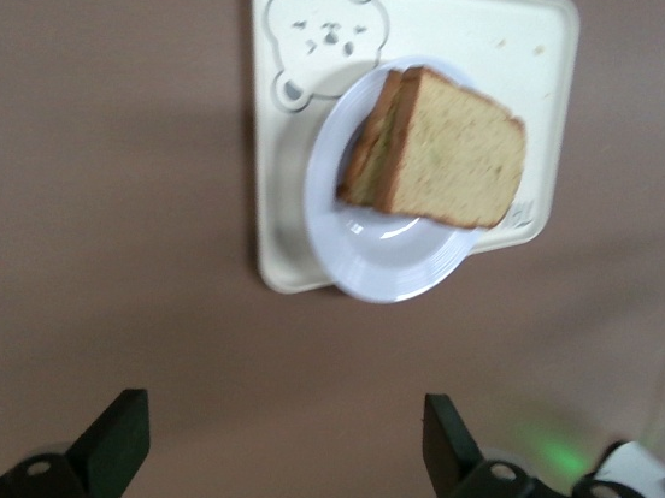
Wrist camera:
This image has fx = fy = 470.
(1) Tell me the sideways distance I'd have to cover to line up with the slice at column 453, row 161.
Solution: Right 12.2 centimeters
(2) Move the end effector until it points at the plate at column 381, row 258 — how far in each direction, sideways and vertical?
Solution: Right 7.3 centimeters; up 2.1 centimeters
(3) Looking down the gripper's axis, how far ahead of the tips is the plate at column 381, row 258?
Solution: 29.7 centimeters
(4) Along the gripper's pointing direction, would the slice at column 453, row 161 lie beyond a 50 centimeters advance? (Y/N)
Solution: N
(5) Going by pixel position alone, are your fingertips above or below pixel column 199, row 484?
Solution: Above
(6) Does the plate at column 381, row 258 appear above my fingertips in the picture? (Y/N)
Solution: Y
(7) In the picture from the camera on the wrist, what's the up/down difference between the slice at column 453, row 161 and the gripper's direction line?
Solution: Up 10.9 centimeters
